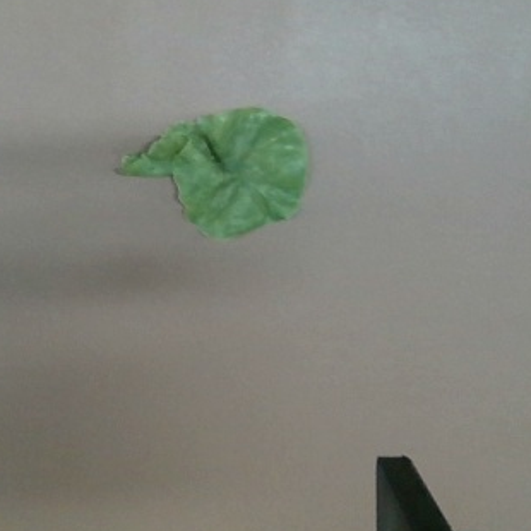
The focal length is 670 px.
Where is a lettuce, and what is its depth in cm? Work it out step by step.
Location: (232, 172)
Edge pixels: (200, 117), (236, 237)
Size in pixels = sqrt((236 - 200)^2 + (237 - 117)^2) = 125 px
True size: about 10.3 cm
Depth = focal length * true size / size in pixels = 670 * 10.3 / 125 = 55.2 cm
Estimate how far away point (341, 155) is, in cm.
54.3
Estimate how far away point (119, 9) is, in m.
0.53
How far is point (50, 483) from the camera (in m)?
0.61
